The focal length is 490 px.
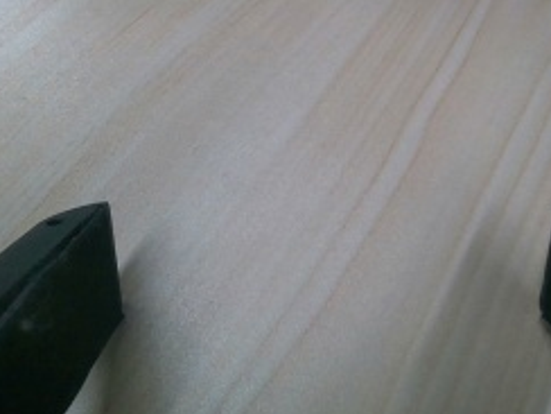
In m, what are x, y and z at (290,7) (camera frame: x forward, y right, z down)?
(0.140, 0.004, -0.058)

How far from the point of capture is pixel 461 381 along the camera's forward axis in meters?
0.096

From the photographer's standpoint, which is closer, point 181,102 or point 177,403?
point 177,403

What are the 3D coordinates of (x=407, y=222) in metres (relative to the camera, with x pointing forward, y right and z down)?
(0.111, 0.030, 0.004)

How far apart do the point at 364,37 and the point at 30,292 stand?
0.108 meters

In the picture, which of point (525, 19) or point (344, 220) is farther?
point (525, 19)

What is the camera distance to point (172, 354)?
3.87 inches

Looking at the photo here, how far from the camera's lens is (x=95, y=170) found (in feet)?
0.383

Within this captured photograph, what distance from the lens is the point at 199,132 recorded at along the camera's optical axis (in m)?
0.121

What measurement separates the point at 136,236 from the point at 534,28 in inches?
4.85

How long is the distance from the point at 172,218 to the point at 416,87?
0.071m

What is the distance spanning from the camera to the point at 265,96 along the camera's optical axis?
0.126 metres

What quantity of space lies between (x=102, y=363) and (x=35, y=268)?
0.123 ft

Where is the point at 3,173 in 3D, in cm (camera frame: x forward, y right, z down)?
(11.6, -6.4, -0.8)

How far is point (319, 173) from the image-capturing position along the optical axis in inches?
4.58

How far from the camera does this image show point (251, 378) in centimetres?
9.6

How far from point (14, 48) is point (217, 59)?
0.056 metres

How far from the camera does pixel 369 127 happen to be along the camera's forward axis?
0.122 meters

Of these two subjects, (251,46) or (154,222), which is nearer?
(154,222)

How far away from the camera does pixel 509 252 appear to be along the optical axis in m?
0.108

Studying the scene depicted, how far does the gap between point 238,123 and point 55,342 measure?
0.070 m
